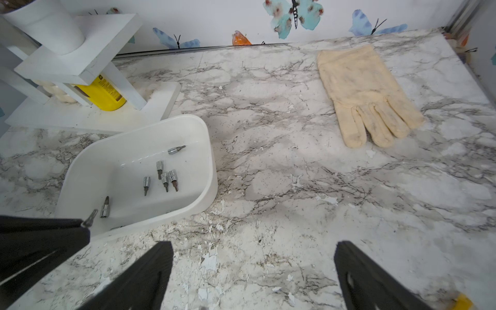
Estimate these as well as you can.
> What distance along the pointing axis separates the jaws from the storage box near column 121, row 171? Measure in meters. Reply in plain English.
Along the gripper's pointing direction, the storage box near column 121, row 171 lies ahead of the fingertips by 0.231 m.
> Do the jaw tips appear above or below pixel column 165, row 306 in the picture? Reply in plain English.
The jaw tips appear above pixel column 165, row 306 in the picture.
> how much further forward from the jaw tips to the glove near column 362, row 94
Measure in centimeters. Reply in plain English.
The glove near column 362, row 94 lies ahead of the gripper tips, along the gripper axis, by 28.8 cm.
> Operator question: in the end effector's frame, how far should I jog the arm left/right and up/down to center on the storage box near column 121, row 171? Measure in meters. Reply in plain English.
The alignment correction needed for the storage box near column 121, row 171 in gripper coordinates is 0.259 m left and 0.097 m down.
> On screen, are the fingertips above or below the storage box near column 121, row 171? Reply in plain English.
The fingertips appear below the storage box near column 121, row 171 in the image.
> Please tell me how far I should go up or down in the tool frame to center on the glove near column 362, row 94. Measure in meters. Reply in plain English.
The TCP, moving up or down in the tool frame to center on the glove near column 362, row 94, needs to go 0.034 m up.
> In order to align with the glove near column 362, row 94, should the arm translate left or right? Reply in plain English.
Relative to my fingers, the glove near column 362, row 94 is on my right.
